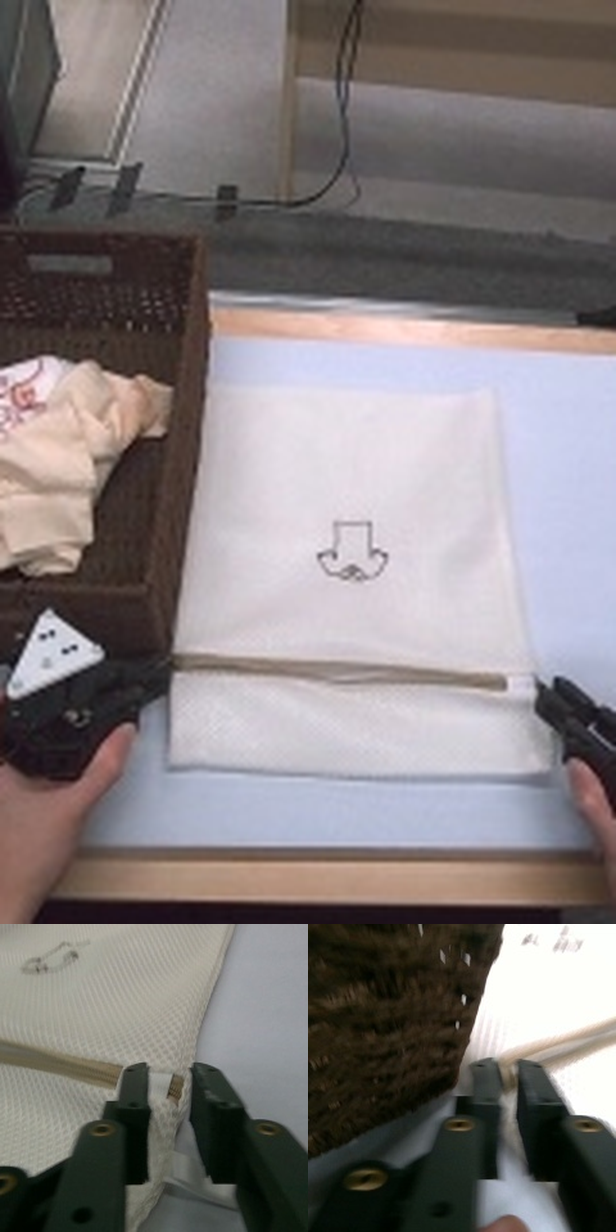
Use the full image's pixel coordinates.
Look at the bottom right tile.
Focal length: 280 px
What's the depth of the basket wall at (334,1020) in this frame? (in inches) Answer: approx. 2.6 in
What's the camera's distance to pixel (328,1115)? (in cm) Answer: approx. 9.3 cm
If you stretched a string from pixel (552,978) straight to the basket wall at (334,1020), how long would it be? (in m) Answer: approx. 0.174 m
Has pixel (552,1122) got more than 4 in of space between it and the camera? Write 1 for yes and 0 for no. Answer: 0
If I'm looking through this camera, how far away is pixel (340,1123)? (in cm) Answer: approx. 10.1 cm
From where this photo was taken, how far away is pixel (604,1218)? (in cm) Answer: approx. 4.8 cm
